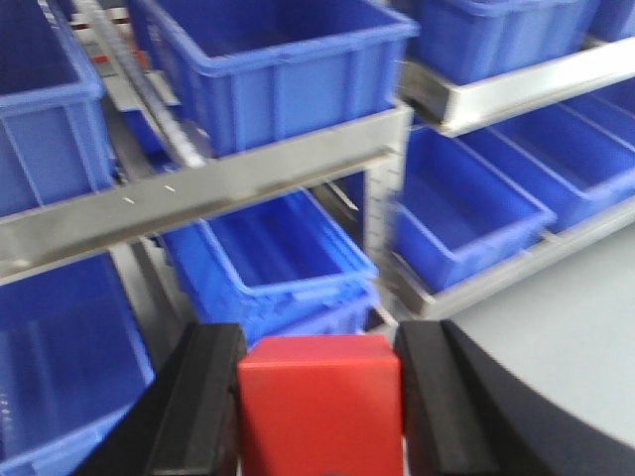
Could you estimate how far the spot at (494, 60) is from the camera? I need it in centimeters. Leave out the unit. 100.2
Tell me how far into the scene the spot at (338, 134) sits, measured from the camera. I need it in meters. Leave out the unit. 0.876
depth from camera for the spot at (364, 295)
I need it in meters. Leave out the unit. 1.081
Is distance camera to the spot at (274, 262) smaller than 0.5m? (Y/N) N
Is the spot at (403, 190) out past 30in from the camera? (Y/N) Y
